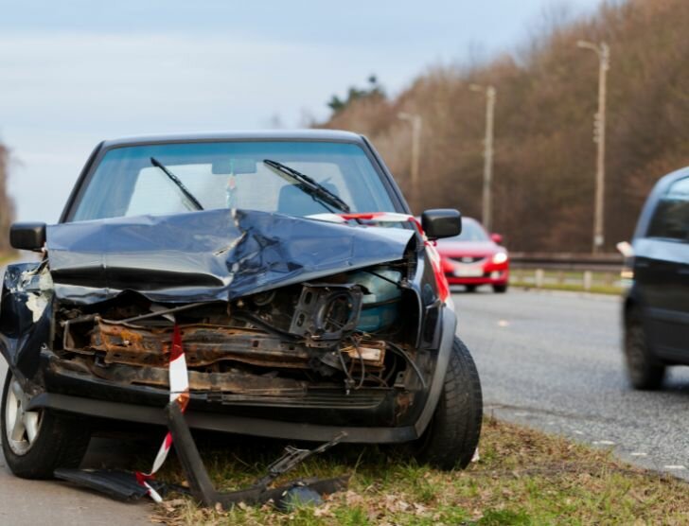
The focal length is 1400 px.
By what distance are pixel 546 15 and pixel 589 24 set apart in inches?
245

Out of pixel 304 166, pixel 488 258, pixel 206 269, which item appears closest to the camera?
pixel 206 269

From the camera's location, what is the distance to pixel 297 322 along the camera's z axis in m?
5.71

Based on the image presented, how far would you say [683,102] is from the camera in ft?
164

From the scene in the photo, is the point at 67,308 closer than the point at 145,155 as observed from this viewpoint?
Yes

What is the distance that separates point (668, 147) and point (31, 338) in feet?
155

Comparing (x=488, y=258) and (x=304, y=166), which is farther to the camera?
(x=488, y=258)

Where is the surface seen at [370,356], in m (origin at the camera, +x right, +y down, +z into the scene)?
(0.11, 0.39, 5.81)

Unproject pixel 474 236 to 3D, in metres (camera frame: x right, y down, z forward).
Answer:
(2.83, -0.59, 30.47)

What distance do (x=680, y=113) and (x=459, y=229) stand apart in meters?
44.8

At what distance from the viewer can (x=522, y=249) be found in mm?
67938

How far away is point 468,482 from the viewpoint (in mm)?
6145

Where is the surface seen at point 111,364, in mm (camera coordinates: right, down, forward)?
(-974, 425, 5844)

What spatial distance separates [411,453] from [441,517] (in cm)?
120

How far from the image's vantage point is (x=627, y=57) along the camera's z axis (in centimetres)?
5784

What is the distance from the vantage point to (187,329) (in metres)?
5.80

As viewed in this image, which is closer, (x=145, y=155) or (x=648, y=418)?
(x=145, y=155)

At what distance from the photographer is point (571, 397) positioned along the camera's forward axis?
10.7m

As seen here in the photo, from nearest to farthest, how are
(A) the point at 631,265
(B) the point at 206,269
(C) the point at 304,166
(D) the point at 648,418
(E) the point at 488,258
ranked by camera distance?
(B) the point at 206,269 → (C) the point at 304,166 → (D) the point at 648,418 → (A) the point at 631,265 → (E) the point at 488,258

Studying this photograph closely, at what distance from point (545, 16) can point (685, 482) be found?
68.9m

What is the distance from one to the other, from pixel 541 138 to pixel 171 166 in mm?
60305

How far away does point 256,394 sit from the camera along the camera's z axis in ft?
18.8

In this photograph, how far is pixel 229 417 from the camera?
5.78m
